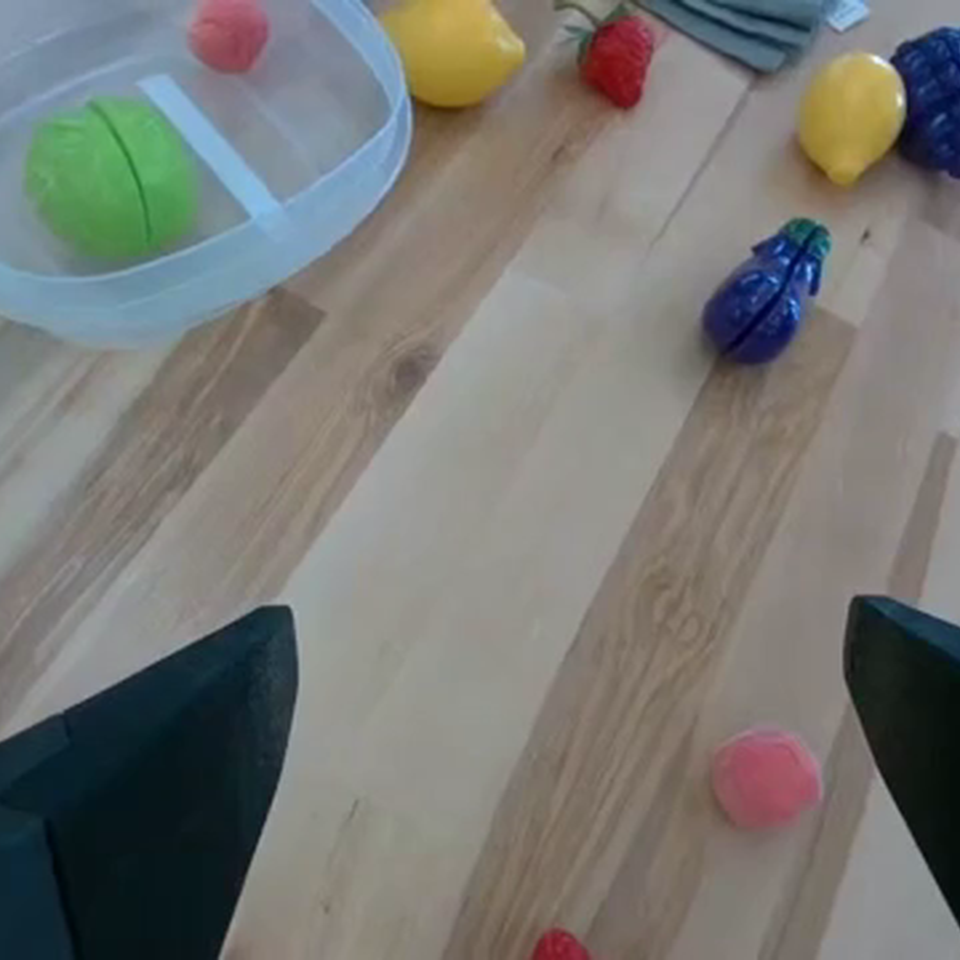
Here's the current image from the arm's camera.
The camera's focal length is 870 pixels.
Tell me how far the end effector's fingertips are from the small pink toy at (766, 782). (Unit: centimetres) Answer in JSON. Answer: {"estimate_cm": 17.7}
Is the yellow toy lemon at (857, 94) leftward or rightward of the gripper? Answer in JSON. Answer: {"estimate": "right"}
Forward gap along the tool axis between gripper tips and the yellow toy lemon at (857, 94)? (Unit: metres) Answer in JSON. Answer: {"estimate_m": 0.294}
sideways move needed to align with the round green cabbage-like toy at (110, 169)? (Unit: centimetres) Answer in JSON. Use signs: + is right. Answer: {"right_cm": -12.9}
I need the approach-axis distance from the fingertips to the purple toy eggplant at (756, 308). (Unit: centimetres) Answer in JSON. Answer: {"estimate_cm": 21.7}
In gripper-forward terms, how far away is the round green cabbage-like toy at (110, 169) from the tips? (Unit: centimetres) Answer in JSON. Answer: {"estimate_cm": 19.0}
